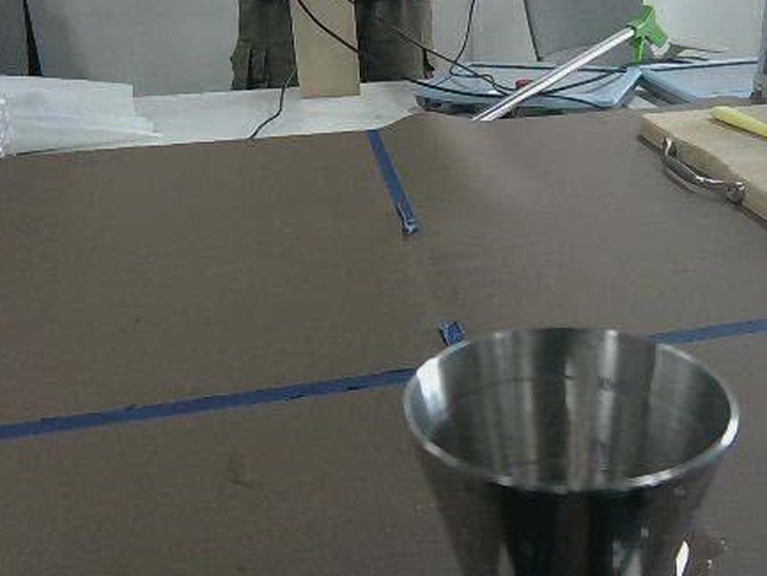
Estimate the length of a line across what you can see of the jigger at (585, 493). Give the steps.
Real span ≈ 5.3 cm
Edges: (434, 493), (704, 493)
Span in pixels = 704 − 434 = 270 px
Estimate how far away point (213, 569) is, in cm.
25.2
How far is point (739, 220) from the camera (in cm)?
50.7
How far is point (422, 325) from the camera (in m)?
0.393
